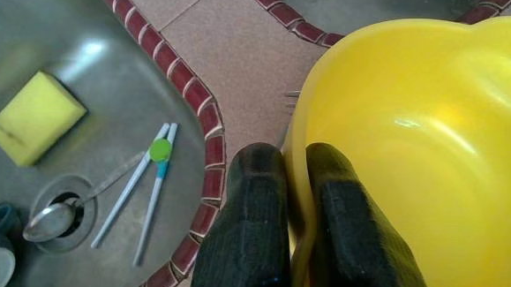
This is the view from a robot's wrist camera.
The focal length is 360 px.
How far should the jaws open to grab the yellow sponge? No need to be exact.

7 centimeters.

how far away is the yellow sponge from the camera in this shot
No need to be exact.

40 centimeters.

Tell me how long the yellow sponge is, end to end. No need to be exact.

10 centimeters.

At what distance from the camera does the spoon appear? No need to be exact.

39 centimeters.

